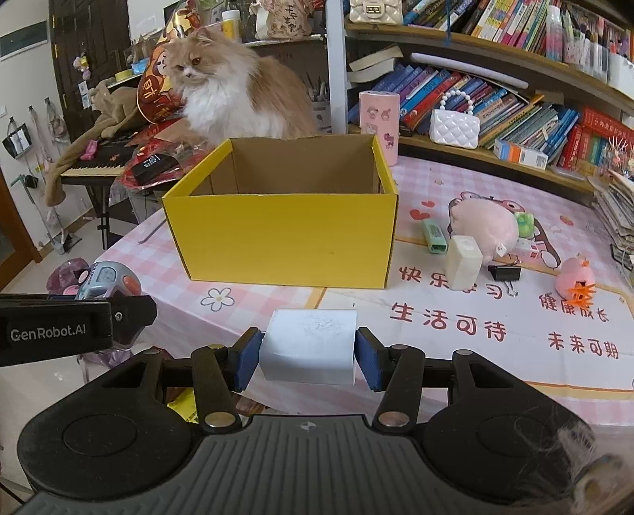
**distance from camera to the white block @ (309, 345)?
[A] 12.8 cm
[B] 22.2 cm**
A

**distance from camera to the yellow box @ (285, 238)?
[A] 30.6 cm
[B] 6.4 cm
[C] 14.0 cm**
A

**distance from camera to pixel (72, 384)?
[A] 95.6 cm
[B] 45.4 cm**
A

**distance from camera to pixel (301, 269)?
[A] 32.8 cm
[B] 4.6 cm
[C] 17.0 cm
[D] 8.8 cm**
A

**distance from camera to pixel (268, 246)?
[A] 52.9 cm
[B] 31.6 cm**
B

**distance from camera to pixel (426, 123)?
[A] 44.9 cm
[B] 101.3 cm
[C] 29.9 cm
[D] 67.4 cm**
D

**How much is the distance from the yellow box @ (285, 238) to the white block @ (309, 345)?
[A] 8.7 cm
[B] 19.0 cm**
B

